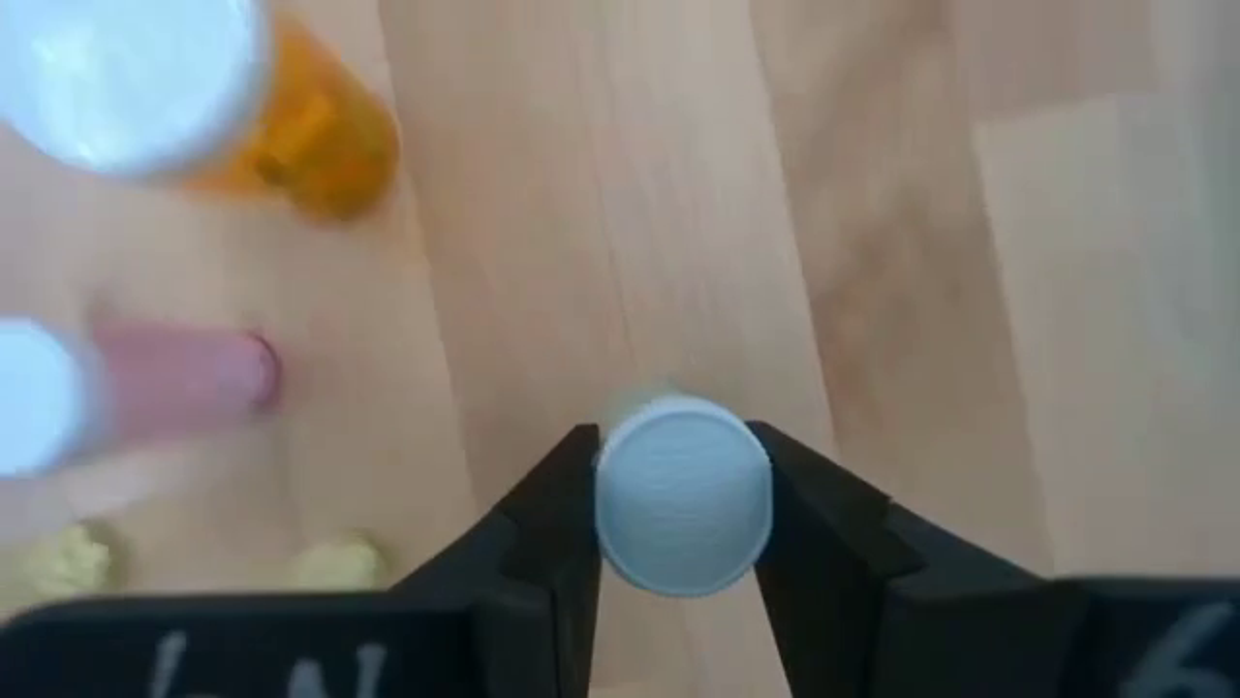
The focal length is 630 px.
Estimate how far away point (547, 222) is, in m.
0.158
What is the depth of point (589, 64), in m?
0.156
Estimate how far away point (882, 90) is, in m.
0.153
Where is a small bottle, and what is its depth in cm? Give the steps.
Pixel: (681, 491)
Edge pixels: (684, 394), (684, 596)
Apparent size = 596 - 394 = 202 px
Actual size ≈ 2.8 cm
Depth = focal length · actual size / apparent size = 630 · 2.8 / 202 = 8.7 cm
